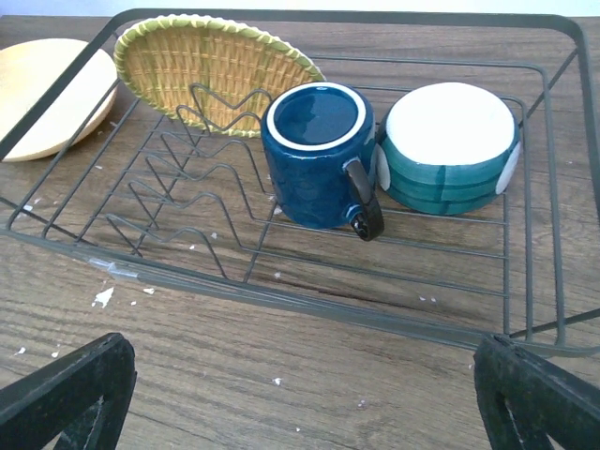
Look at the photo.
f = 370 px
The distance from the camera to the woven yellow round plate at (202, 61) comes out to 29.5 cm.
When the spot at pixel (385, 363) and the spot at pixel (73, 391) are compared by distance to the camera, the closer is the spot at pixel (73, 391).
The distance from the spot at pixel (142, 55) to the spot at pixel (446, 209) is 26.5 cm.
The spot at pixel (468, 15) lies at roughly 27.9 cm from the camera.
Measured from the camera, the dark blue handled mug at (314, 155) is 24.5 cm away.
